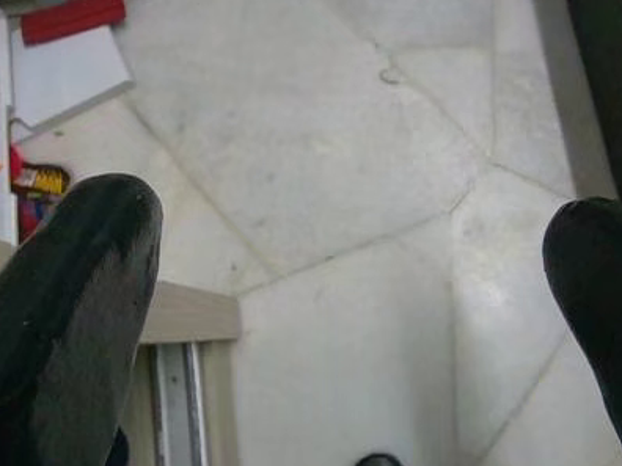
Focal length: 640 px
[request] What is the direct line distance between the surface at x=313, y=178 and the surface at x=181, y=222?
[reply] 17.7 cm.
[request] Depth check: is the surface at x=49, y=283 in front of the surface at x=118, y=10 from the camera's point of view? Yes or no?
[reply] Yes.
[request] How far is the surface at x=346, y=220 from where the picture was taken?
[reply] 79.4 cm.
